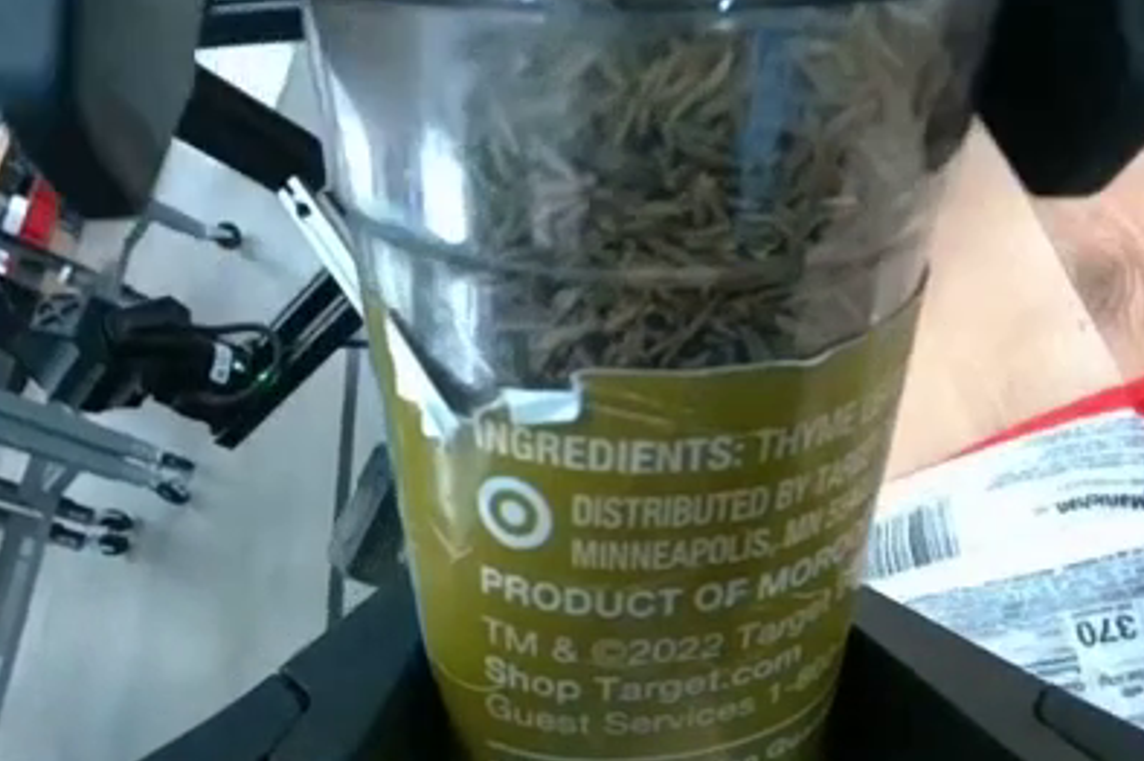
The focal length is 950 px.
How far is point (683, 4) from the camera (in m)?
0.05
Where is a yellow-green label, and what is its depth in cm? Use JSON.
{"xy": [637, 535], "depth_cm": 6.3}
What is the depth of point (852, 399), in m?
0.06
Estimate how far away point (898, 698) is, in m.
0.08
